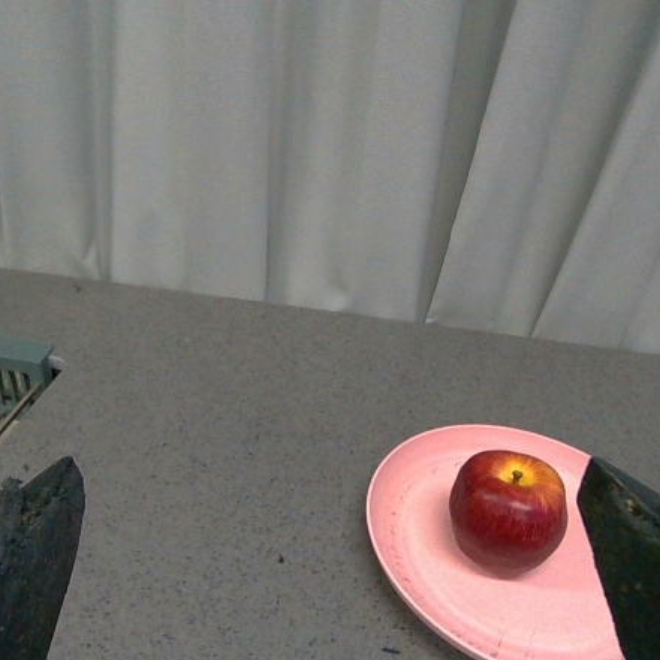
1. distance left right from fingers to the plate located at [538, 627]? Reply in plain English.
With respect to the gripper tips, the lateral displacement of the plate located at [538, 627] is 16.6 cm to the right.
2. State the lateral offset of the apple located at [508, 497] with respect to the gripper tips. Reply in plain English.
The lateral move that lines the hand up with the apple located at [508, 497] is 14.5 cm to the right.
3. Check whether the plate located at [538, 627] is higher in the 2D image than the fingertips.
No.
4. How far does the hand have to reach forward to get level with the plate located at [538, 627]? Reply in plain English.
Along the tool axis, the plate located at [538, 627] sits beyond the tool tip by 17.3 cm.
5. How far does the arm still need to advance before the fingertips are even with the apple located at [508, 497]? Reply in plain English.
The approach depth from the fingertips to the apple located at [508, 497] is about 21.5 cm.
